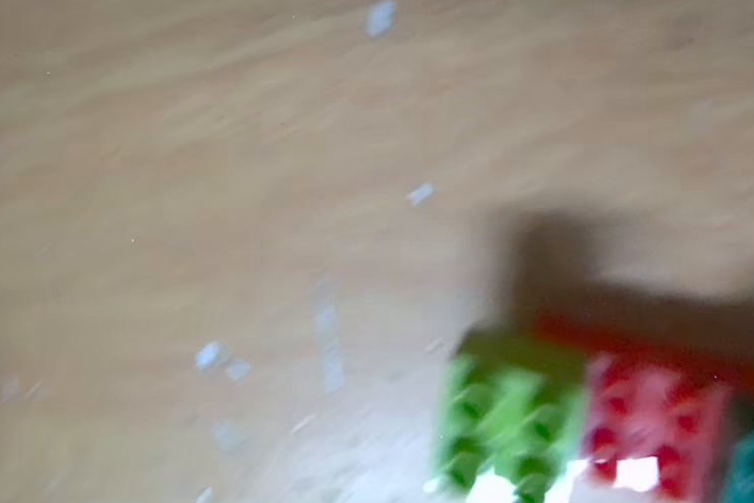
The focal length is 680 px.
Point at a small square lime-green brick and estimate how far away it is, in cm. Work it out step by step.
Position in the image: (518, 383)
Endpoints: (443, 413), (581, 437)
Size in the image = √((581 − 443)² + (437 − 413)²) = 140 px
Physical size ≈ 3.0 cm
Depth = focal length × physical size / size in the image = 680 × 3.0 / 140 = 14.6 cm
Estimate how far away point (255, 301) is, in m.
0.202
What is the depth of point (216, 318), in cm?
20.6
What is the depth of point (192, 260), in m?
0.203
